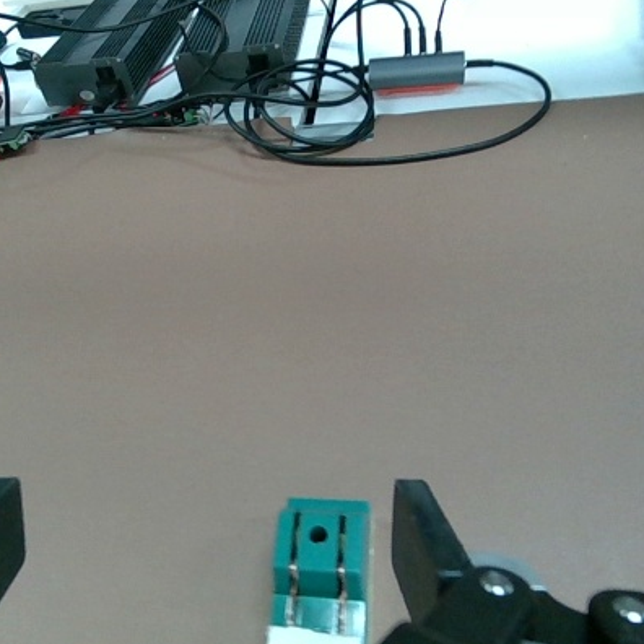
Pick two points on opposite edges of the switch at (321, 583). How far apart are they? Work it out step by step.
Actual span ≈ 4.4 cm
Edge pixels: (273, 582), (369, 584)
Span in pixels = √((369 - 273)² + (584 - 582)²) = 96 px
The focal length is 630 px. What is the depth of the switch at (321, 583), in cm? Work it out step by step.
Depth = focal length · actual span / span in pixels = 630 · 4.4 / 96 = 28.9 cm
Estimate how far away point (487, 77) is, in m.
0.622
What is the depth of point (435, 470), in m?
0.354
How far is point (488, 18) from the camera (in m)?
0.731
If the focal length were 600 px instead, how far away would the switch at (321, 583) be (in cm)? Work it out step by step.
Depth = focal length · actual span / span in pixels = 600 · 4.4 / 96 = 27.5 cm
